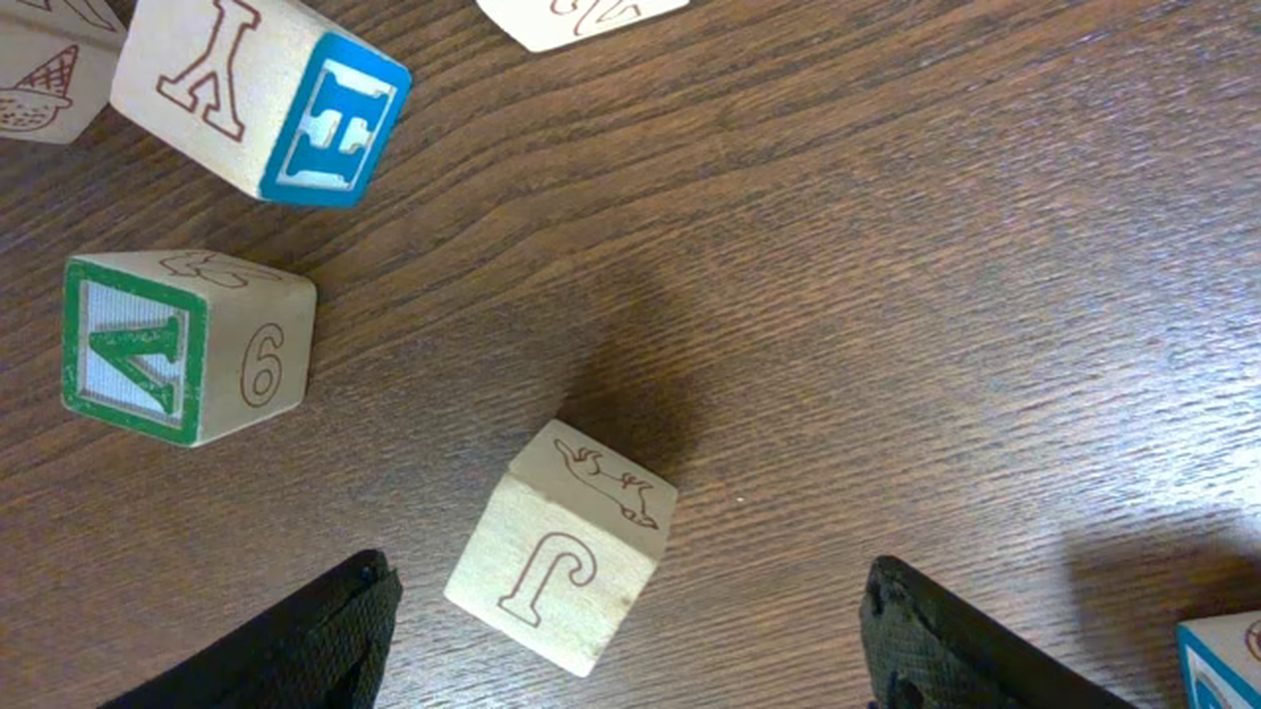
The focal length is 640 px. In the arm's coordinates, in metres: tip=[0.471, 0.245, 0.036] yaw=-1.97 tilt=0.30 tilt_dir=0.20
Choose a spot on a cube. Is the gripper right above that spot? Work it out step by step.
Cube: pixel (190, 322)
Going straight down, the gripper lands at: (638, 543)
Offset right in the picture ≈ -0.081 m
Offset up in the picture ≈ 0.036 m
Picture right, in the arm's axes = (cos(yaw), sin(yaw)) = (cos(-1.97), sin(-1.97)) = (-0.389, -0.921)
Picture up, in the arm's axes = (-sin(yaw), cos(yaw)) = (0.921, -0.389)
Move = offset right × picture right + offset up × picture up = -0.081 × (-0.389, -0.921) + 0.036 × (0.921, -0.389) = (0.065, 0.061) m
New position = tip + move = (0.471, 0.245) + (0.065, 0.061) = (0.536, 0.306) m
Length of the move = √(0.065² + 0.061²) = 0.089 m
Lined up (within 0.02 m)? 0.089 ≥ 0.02, so no
